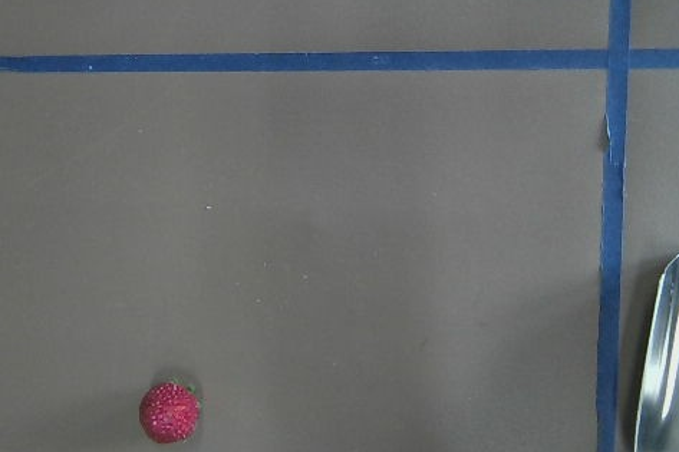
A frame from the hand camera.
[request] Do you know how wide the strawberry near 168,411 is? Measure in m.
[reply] The width of the strawberry near 168,411 is 0.031 m.
